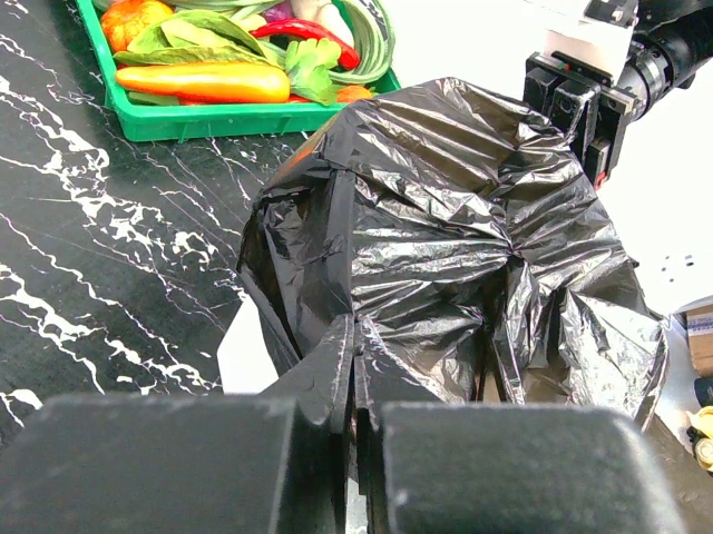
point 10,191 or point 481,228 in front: Point 481,228.
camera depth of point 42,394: 0.331 meters.
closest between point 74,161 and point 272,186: Point 272,186.
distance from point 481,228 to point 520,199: 0.074 meters.
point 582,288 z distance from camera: 0.241 meters.
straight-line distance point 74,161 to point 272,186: 0.315 meters.
